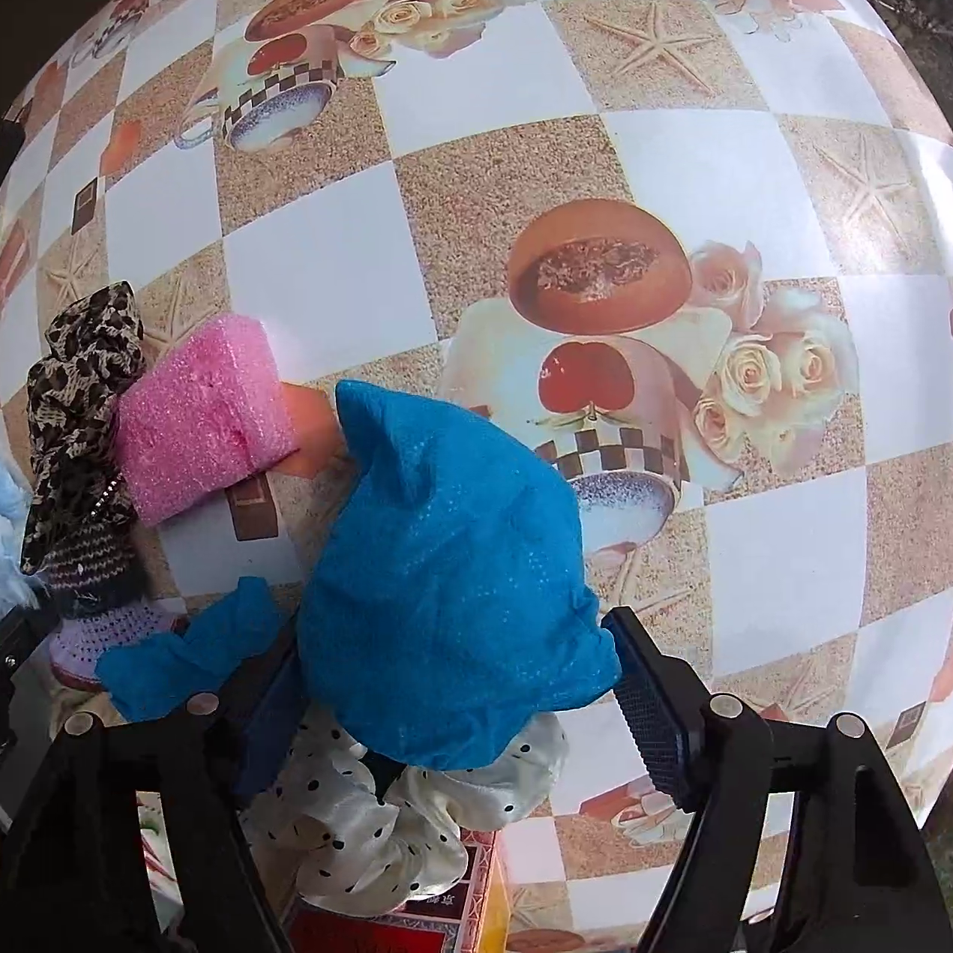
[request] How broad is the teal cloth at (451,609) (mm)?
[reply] 57 mm
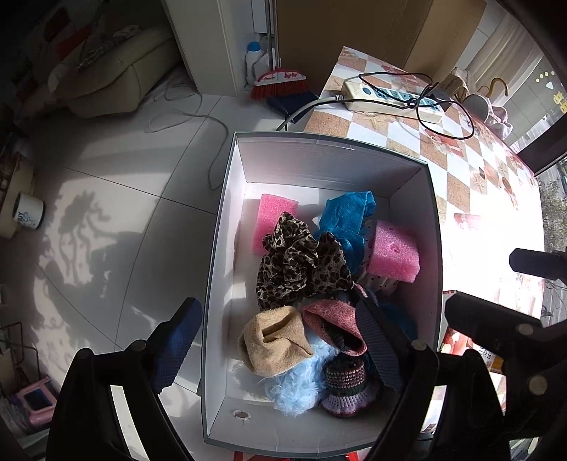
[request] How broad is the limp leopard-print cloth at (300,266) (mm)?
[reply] 80 mm
